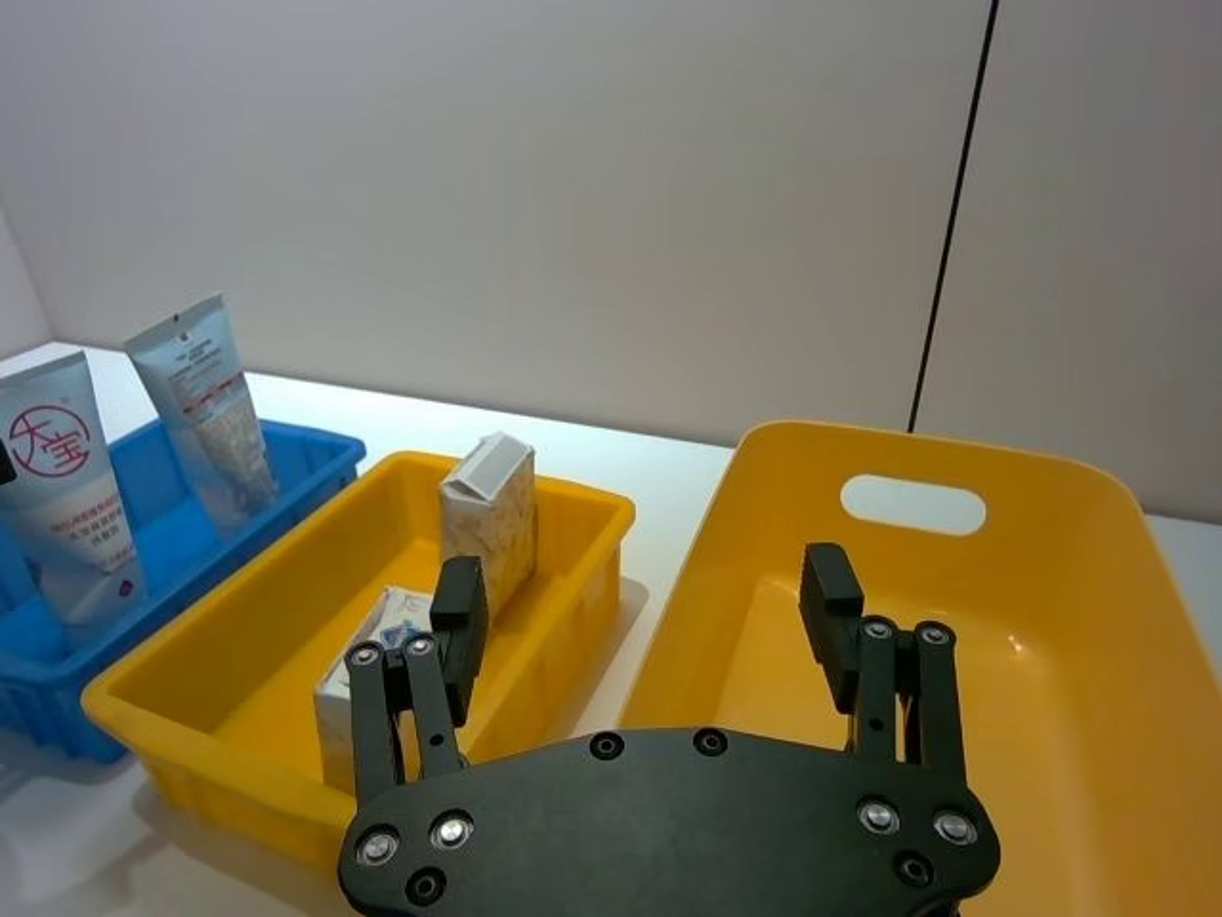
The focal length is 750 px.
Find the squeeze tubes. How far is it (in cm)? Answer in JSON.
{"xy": [201, 394], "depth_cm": 45.4}
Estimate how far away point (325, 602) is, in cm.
45.5
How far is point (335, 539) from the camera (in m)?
0.457
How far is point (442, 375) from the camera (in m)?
0.723
